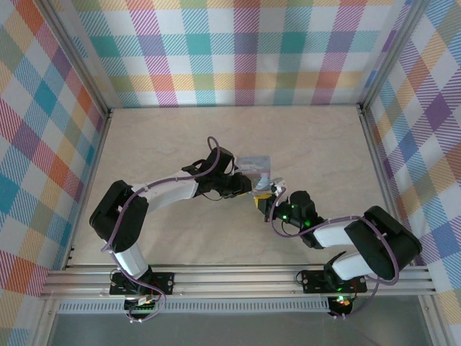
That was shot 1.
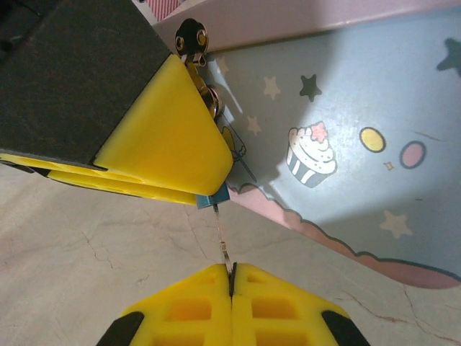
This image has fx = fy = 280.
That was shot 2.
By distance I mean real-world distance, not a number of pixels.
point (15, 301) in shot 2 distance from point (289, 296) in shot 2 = 11.5 in.
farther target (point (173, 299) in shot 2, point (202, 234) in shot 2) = Point (202, 234) in shot 2.
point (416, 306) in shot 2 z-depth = 5.1 in.
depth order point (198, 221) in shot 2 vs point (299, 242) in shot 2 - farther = Point (198, 221) in shot 2.
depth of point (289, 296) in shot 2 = 2.8 in.
